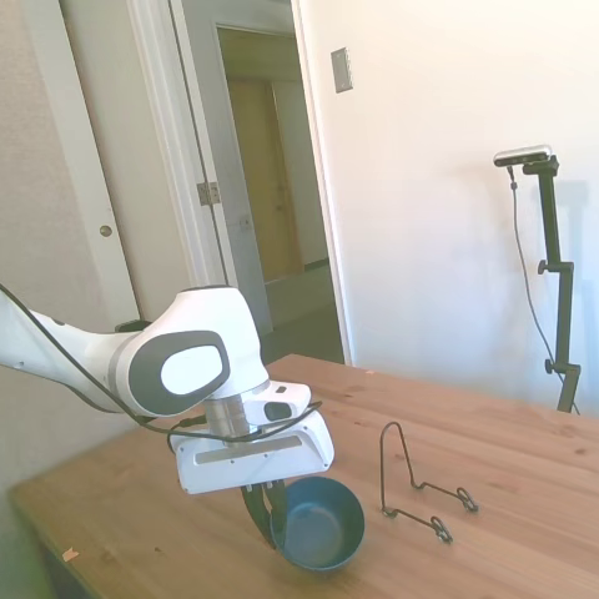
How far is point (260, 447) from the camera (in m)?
0.610
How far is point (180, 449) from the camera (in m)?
0.619
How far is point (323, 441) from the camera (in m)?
0.597
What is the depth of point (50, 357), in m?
0.526
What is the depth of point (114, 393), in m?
0.517
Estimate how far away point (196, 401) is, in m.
0.525
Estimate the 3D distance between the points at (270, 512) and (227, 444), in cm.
10.4
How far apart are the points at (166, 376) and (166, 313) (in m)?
0.086
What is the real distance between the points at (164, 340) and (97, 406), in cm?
14.7
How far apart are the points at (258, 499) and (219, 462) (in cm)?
7.1
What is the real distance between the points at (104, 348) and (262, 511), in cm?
28.1
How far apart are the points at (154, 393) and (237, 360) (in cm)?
10.7
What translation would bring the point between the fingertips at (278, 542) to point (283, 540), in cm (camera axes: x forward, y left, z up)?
-1.0, -0.8, 0.7
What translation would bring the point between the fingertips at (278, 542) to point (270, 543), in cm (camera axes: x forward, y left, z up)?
-1.1, 0.9, 0.4
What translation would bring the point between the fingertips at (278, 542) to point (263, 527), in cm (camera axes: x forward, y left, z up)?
-1.3, 1.7, 2.6
